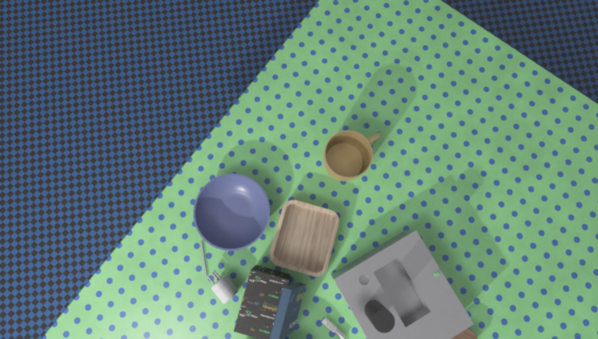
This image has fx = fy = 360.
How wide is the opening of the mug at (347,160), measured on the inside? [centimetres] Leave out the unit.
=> 7.3
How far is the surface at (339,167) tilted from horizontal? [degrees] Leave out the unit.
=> 0
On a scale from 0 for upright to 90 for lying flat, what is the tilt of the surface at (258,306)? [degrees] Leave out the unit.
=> 90
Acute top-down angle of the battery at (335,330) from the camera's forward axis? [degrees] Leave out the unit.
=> 48
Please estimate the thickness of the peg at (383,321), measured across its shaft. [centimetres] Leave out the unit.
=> 3.0
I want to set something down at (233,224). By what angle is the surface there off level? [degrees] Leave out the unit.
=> 0
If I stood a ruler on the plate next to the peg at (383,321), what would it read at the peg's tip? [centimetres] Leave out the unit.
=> 6.5
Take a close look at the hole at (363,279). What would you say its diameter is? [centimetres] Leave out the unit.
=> 1.6
